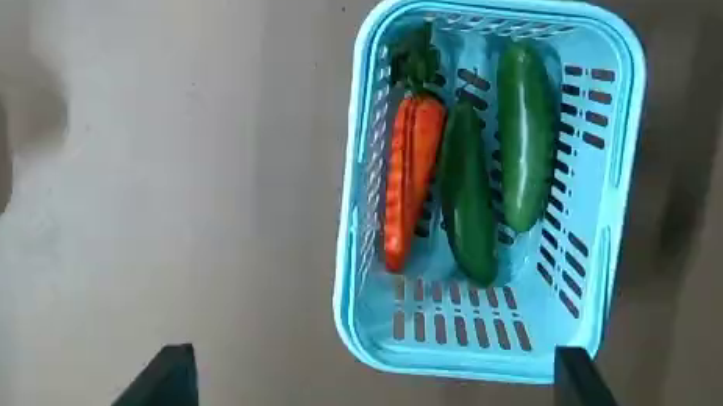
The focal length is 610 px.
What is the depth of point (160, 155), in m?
0.57
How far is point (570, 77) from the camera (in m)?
0.53
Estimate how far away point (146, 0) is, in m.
0.54
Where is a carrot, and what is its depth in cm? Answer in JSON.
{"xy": [411, 177], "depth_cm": 53.5}
